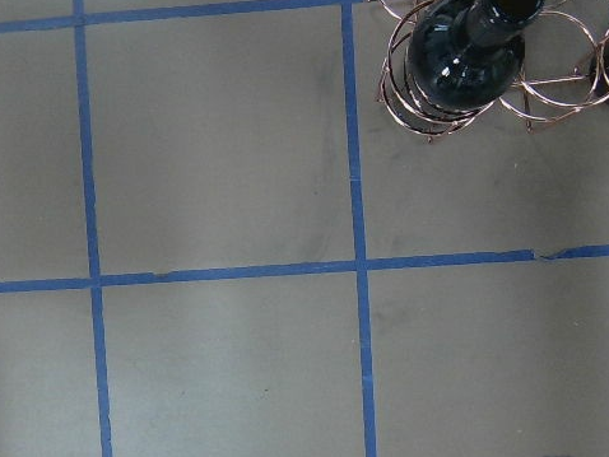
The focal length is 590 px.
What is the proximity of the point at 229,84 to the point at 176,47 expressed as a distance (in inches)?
2.32

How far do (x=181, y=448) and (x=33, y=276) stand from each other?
21.0cm

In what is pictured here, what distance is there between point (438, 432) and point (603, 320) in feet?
0.58

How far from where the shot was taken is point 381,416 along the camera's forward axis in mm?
529

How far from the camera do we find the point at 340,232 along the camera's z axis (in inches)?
20.94

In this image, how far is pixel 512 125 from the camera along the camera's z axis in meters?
0.52

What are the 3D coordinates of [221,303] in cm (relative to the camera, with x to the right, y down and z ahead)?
(-7.6, 6.9, 53.9)

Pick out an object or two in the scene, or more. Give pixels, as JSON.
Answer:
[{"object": "basket", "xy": [413, 105]}]

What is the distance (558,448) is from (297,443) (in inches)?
9.33

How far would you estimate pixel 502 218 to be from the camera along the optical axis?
0.52 m

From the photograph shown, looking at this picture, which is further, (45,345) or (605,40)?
(45,345)

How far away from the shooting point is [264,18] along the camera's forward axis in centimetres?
53.7

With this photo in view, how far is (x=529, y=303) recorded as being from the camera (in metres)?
0.52

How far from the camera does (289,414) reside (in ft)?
1.75

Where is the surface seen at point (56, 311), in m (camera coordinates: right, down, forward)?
(-0.230, 0.077, 0.549)

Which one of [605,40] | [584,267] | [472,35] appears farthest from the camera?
[584,267]

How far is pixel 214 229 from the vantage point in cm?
53.9

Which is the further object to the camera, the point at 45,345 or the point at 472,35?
the point at 45,345
